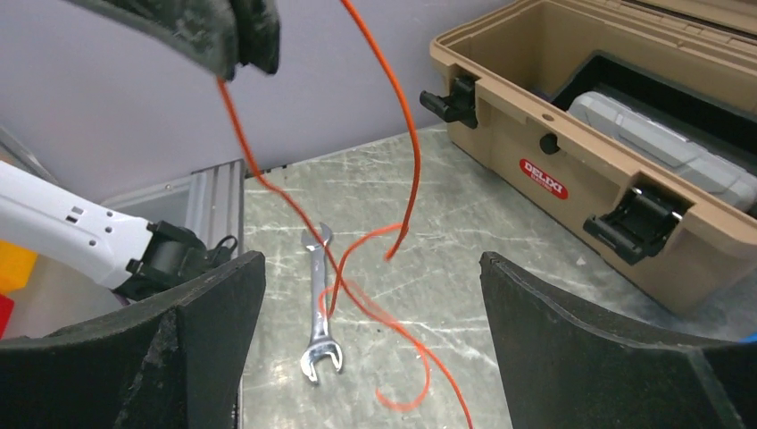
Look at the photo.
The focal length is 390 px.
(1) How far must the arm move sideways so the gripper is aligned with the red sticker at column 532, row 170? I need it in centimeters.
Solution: The arm's lateral step to align the jaws with the red sticker at column 532, row 170 is 19.4 cm right.
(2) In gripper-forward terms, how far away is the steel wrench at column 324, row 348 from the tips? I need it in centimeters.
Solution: For the fingertips to be even with the steel wrench at column 324, row 348, the arm must advance 8.9 cm.
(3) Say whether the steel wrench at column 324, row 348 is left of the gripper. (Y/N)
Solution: Y.
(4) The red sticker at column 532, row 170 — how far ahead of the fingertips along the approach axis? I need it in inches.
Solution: The approach depth from the fingertips to the red sticker at column 532, row 170 is about 11.1 in.
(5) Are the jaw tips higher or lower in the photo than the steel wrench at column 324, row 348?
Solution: The jaw tips are higher in the photo.
